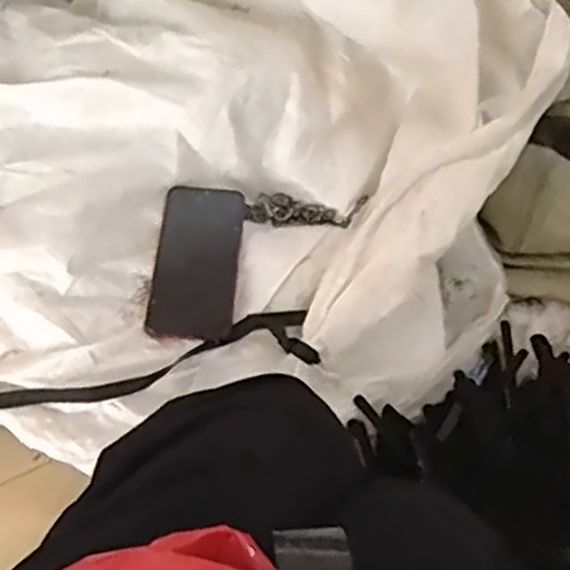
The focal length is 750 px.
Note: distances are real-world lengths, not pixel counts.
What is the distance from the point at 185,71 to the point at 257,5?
5.87 inches

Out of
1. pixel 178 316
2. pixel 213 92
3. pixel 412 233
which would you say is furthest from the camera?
pixel 178 316

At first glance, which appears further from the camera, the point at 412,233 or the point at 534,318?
the point at 534,318

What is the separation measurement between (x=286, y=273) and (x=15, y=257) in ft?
0.793

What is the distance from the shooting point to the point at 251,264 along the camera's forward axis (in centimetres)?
70.4

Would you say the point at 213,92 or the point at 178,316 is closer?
the point at 213,92

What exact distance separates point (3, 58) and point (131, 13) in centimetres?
14.5

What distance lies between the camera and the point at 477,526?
0.380 m

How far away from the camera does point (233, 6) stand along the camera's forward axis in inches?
33.63

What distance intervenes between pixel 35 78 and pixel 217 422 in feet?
1.632

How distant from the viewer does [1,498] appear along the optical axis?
761 mm

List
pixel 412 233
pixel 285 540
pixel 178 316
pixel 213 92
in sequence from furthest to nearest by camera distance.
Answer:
pixel 178 316
pixel 213 92
pixel 412 233
pixel 285 540

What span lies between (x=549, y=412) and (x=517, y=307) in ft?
0.355

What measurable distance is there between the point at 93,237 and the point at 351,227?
233 millimetres

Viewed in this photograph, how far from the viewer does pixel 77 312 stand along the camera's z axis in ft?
2.218

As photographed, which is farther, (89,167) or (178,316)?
(178,316)

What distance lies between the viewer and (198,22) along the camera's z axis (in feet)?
2.538

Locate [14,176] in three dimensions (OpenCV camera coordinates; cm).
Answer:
(-25.9, -10.4, 72.0)

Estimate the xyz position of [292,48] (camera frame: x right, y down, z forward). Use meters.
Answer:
(0.008, -0.243, 0.775)

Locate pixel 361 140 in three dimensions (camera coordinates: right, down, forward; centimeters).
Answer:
(7.9, -14.9, 77.5)

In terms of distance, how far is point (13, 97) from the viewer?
0.740m

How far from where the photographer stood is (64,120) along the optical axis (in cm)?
75.1

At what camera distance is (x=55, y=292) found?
686mm
